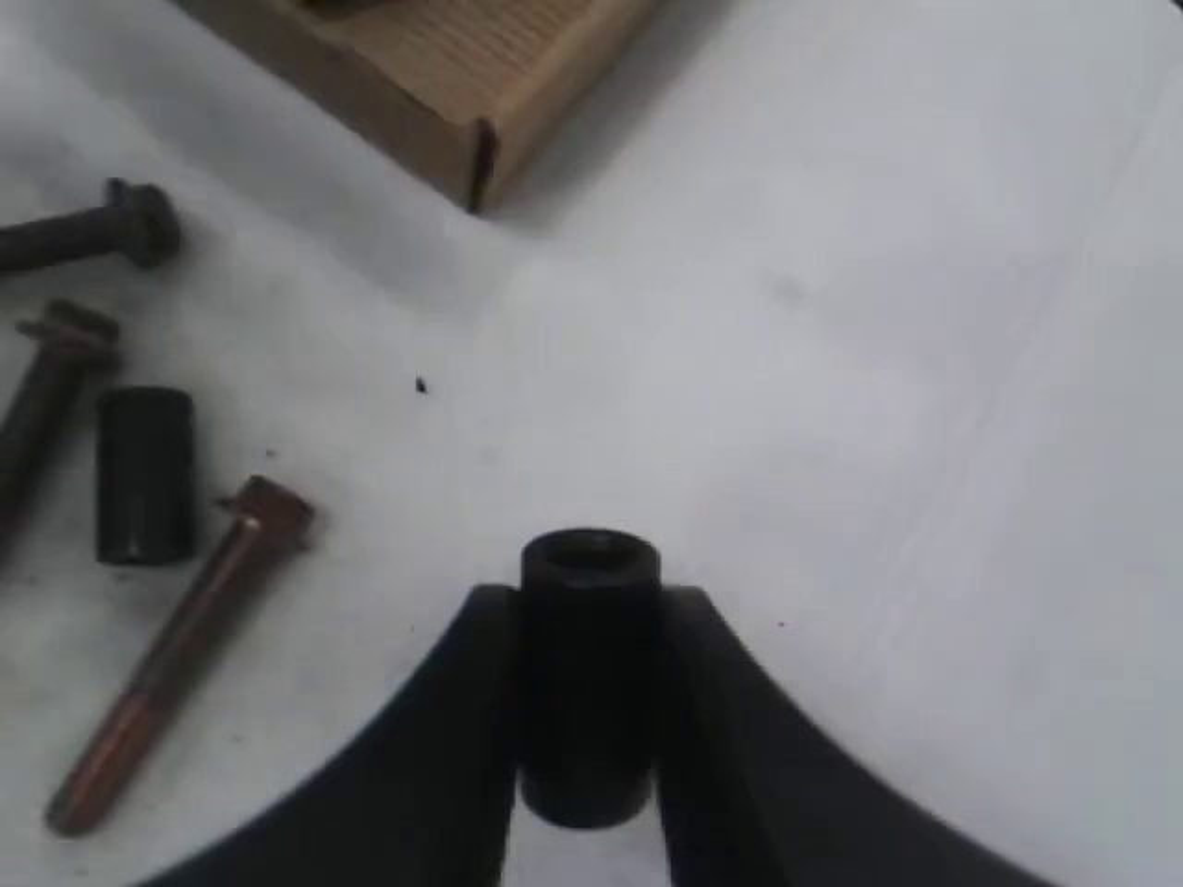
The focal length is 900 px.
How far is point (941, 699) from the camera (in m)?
0.21
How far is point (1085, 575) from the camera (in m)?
0.23
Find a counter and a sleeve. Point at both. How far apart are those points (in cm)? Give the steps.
Counter: pixel (888, 370), depth ≈ 23.3 cm
Sleeve: pixel (588, 686), depth ≈ 10.5 cm
Gap in the image plane ≈ 8.6 cm
Depth gap = 23.3 − 10.5 = 12.8 cm
Straight-line distance = √(gap in the image plane² + depth gap²) = √(8.6² + 12.8²) = 15.4 cm
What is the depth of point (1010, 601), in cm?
22.1
